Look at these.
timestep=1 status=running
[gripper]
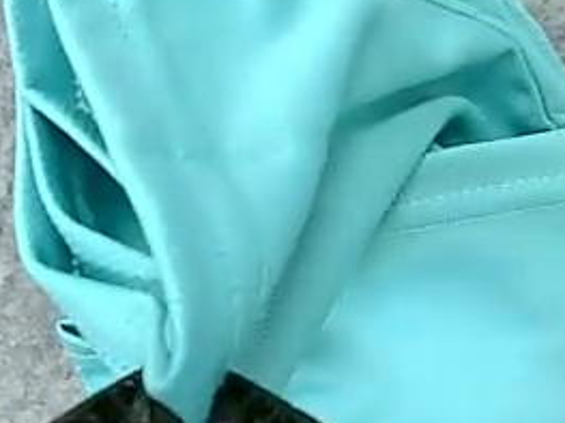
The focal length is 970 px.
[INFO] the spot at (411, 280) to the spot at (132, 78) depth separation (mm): 30
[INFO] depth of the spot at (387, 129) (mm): 169
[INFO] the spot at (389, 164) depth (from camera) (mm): 168
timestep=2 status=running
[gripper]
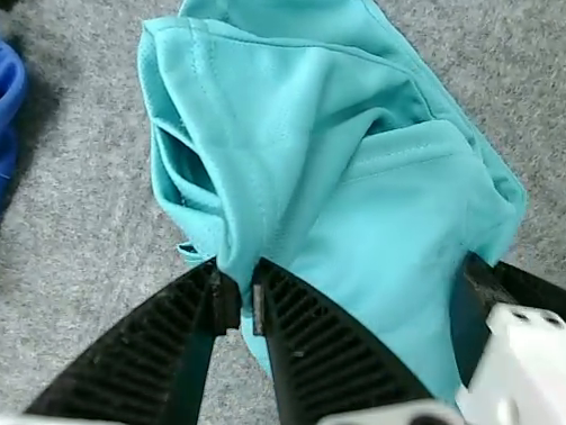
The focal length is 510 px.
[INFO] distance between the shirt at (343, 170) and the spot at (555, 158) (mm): 123
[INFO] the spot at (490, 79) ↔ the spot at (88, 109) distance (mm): 173
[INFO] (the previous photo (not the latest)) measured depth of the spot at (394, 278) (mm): 174
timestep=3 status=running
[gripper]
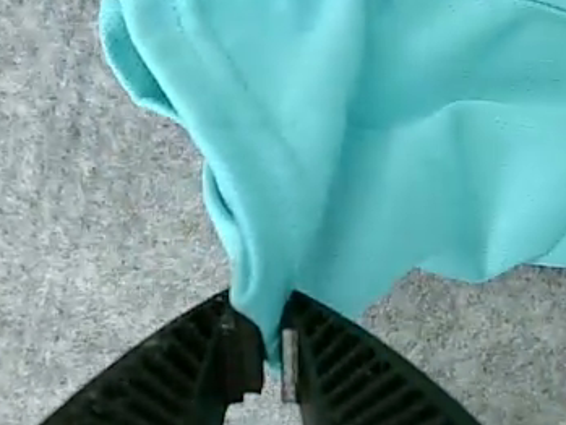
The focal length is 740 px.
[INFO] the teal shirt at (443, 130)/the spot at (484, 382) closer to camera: teal shirt at (443, 130)
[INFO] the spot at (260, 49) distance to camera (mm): 154
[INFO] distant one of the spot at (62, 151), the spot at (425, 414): spot at (62, 151)
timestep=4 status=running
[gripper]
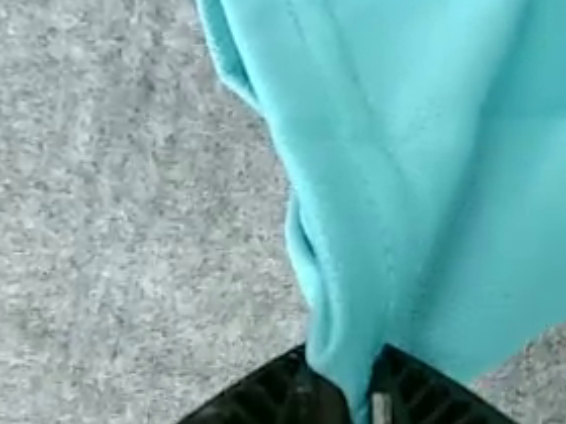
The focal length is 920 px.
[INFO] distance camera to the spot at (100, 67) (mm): 199
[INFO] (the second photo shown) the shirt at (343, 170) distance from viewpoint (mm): 165
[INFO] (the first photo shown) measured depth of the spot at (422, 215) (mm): 173
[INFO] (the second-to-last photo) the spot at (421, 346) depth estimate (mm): 240
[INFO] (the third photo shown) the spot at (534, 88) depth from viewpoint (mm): 167
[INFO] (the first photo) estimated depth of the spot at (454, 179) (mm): 173
